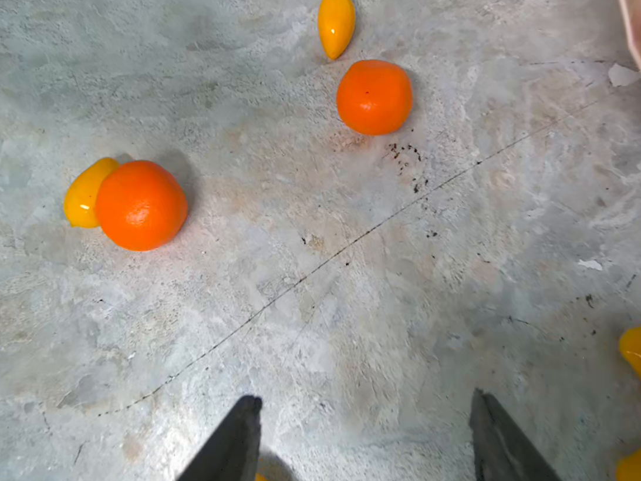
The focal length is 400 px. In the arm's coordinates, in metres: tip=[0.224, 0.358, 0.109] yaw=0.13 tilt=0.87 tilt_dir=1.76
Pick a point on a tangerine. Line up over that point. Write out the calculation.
Tangerine: pixel (142, 201)
Spot straight below the gripper: (374, 396)
Gap right in the image ~ -0.114 m
Gap up in the image ~ 0.082 m
Image right, in the arm's axes = (cos(yaw), sin(yaw)) = (cos(0.13), sin(0.13)) = (0.992, 0.130)
Image up, in the arm's axes = (-sin(yaw), cos(yaw)) = (-0.130, 0.992)
Move = gap right * image right + gap up * image up = -0.114 * (0.992, 0.130) + 0.082 * (-0.130, 0.992) = (-0.124, 0.067) m
Target = tip + move = (0.224, 0.358) + (-0.124, 0.067) = (0.100, 0.425) m
Distance to move = sqrt((-0.124)**2 + 0.067**2) = 0.141 m
Lined up to begin with (within 0.02 m)? 0.141 >= 0.02, so no
